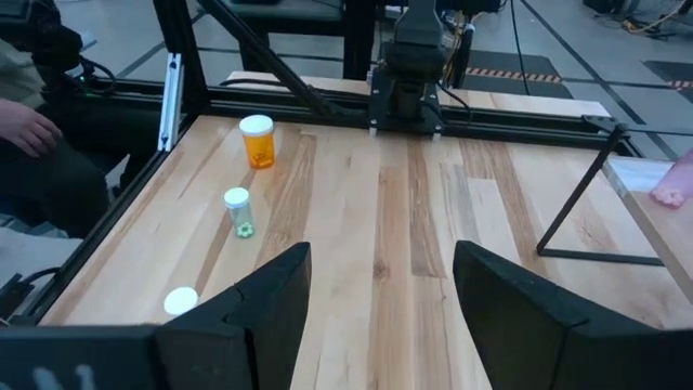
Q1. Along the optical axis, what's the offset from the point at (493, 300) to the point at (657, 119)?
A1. Approximately 88.9 inches.

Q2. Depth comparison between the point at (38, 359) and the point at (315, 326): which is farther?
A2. The point at (315, 326).

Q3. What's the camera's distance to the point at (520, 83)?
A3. Approximately 103.9 inches.

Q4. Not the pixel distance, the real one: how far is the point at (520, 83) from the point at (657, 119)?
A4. Approximately 35.8 inches.

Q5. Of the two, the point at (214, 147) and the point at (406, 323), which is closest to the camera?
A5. The point at (406, 323).

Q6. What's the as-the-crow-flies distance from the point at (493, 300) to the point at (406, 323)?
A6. Approximately 11.6 inches.

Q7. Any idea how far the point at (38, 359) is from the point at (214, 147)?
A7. Approximately 21.9 inches.

